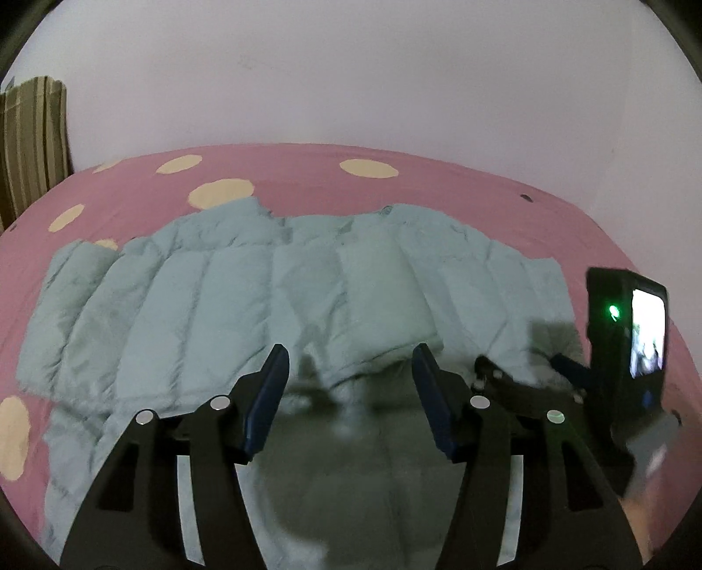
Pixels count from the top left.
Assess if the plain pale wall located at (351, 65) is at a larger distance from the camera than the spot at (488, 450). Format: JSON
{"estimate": true}
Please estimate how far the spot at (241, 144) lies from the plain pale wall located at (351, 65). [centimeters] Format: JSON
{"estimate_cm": 30.0}
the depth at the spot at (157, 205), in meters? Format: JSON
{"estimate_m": 0.304}
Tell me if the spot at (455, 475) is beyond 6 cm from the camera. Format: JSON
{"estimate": true}
